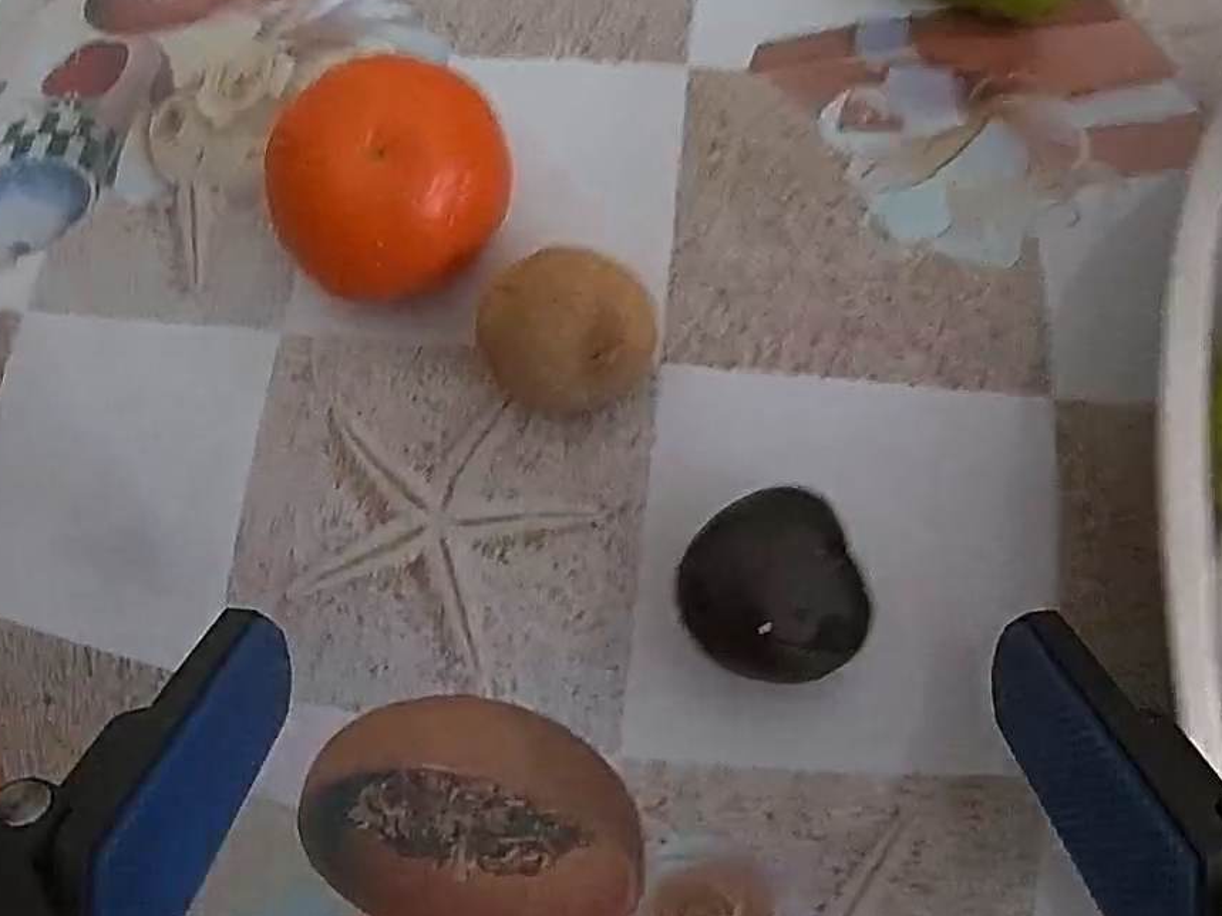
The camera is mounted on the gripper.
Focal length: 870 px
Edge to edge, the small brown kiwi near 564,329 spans 2.5 cm.
